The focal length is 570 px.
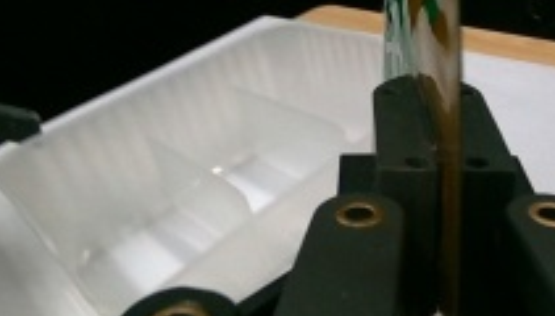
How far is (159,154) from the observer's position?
1.323 feet

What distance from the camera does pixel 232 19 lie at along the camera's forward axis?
1.516 meters

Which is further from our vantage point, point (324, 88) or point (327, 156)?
point (324, 88)

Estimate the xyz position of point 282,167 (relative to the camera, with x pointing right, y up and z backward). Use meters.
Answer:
(0.005, -0.006, -0.438)

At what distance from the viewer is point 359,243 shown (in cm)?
6.7

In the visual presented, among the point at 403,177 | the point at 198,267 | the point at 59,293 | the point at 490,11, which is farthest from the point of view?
the point at 490,11

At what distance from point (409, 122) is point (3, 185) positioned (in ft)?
1.035

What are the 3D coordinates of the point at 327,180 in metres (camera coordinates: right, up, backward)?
(0.031, -0.013, -0.346)

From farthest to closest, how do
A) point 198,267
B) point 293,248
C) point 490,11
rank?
point 490,11 > point 293,248 > point 198,267

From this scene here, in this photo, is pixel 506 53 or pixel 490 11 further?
pixel 490 11

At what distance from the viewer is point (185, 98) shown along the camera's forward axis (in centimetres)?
42.8

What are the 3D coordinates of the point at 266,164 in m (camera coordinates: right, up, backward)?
(-0.007, -0.004, -0.449)

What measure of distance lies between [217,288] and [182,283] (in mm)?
27

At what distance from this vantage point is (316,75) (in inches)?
17.40

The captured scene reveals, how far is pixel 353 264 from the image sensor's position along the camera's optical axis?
0.063 metres

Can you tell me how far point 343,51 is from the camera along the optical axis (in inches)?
16.00

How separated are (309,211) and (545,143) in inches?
7.05

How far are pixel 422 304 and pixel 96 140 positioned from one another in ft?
1.142

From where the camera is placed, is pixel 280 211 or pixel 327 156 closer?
pixel 280 211

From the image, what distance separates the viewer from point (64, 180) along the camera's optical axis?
0.395m

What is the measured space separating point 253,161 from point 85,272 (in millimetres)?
137

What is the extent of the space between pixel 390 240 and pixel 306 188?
271mm

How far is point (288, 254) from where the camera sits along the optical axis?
0.353m
